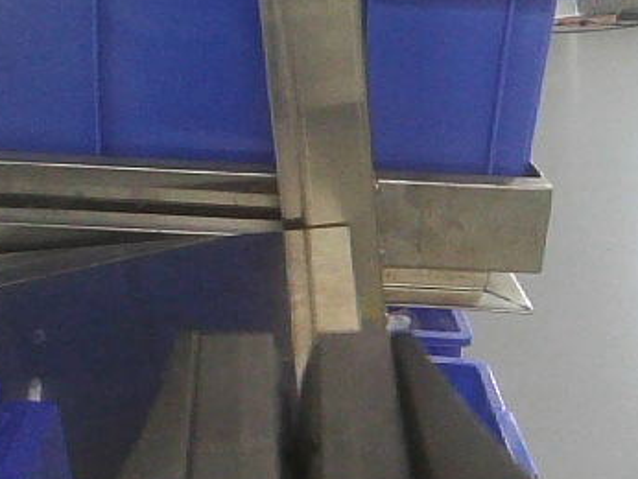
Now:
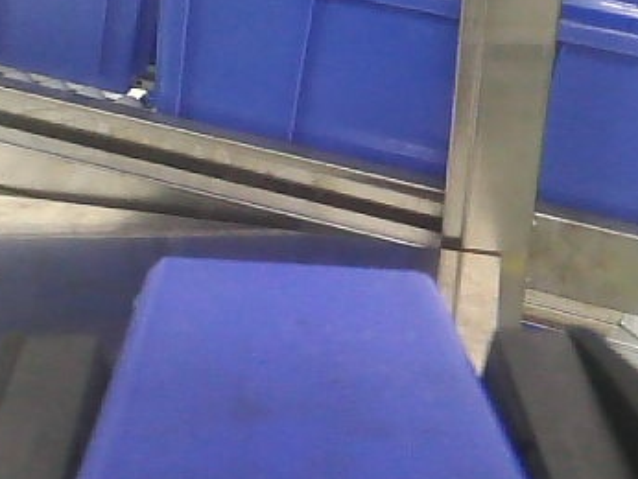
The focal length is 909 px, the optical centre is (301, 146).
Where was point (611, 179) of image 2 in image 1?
[446, 132]
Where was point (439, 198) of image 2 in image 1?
[273, 185]
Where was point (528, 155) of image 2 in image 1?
[355, 107]
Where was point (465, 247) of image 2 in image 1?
[309, 224]
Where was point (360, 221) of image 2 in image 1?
[193, 223]
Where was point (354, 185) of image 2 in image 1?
[180, 191]
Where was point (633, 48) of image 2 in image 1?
out of view
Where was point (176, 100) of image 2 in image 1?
out of view
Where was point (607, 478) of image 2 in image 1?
on the gripper
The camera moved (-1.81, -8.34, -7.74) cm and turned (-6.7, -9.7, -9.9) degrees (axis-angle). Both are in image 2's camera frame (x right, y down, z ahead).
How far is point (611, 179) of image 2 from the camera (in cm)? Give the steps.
Same point in image 1: (446, 132)
Lens distortion: small
With the camera's turn undone = (446, 132) rotated by (6.7, 9.7, 9.9) degrees = (621, 63)
Shift in y = 63 - 179 = -116 px
Pixels from centre = 63 - 146 = -83 px
Depth = (focal length · move down - pixels from centre · move ahead) / shift = (909 · (-8.34) - (-83) · (-7.74)) / (-116) = (-7581.06 - 642.42) / (-116) = -8223.48 / (-116) = 70.9 cm
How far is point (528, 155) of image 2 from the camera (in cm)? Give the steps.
Same point in image 1: (355, 107)
Lens distortion: small
With the camera's turn undone = (355, 107) rotated by (6.7, 9.7, 9.9) degrees = (529, 21)
Shift in y = 21 - 155 = -134 px
Pixels from centre = 21 - 146 = -125 px
Depth = (focal length · move down - pixels from centre · move ahead) / shift = (909 · (-8.34) - (-125) · (-7.74)) / (-134) = (-7581.06 - 967.5) / (-134) = -8548.56 / (-134) = 63.8 cm
